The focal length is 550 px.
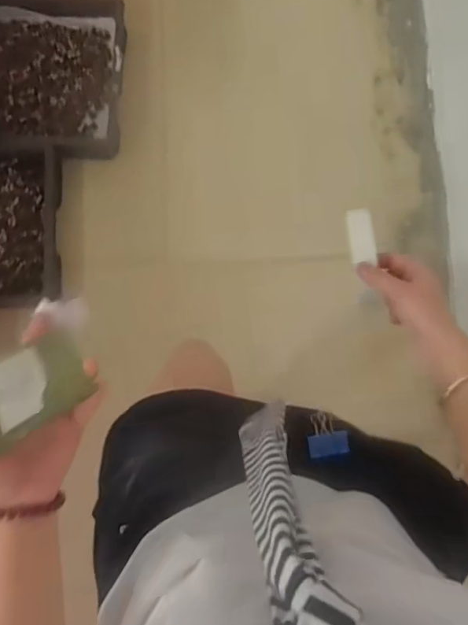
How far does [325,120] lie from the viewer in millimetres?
1457

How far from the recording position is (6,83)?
4.644ft

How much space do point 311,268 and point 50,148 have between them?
0.76m

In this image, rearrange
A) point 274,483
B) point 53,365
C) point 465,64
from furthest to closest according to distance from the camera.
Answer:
point 465,64
point 53,365
point 274,483

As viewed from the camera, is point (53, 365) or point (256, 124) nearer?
point (53, 365)

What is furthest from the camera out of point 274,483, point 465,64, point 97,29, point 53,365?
point 97,29

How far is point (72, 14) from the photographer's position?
4.664 ft

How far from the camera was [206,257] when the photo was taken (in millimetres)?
1546

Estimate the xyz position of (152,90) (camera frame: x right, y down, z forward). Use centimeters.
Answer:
(-22.0, -60.0, 141.9)

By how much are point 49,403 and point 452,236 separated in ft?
4.30

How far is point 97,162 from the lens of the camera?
1.45 meters

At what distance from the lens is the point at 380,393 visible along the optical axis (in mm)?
1433

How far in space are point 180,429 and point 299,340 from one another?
3.013ft

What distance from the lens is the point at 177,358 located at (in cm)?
93.2

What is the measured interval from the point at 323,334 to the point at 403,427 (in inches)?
11.87

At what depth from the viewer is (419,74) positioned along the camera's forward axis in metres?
1.53

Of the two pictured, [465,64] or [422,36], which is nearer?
[465,64]

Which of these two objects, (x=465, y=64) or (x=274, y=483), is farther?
(x=465, y=64)

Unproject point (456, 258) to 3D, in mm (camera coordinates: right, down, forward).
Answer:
(585, -149, 1468)

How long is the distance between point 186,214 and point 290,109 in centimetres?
40.1

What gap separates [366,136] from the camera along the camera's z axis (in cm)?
149.8

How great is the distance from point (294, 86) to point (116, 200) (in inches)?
22.51

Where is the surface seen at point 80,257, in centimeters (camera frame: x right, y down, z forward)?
(-42.4, -15.5, 148.2)
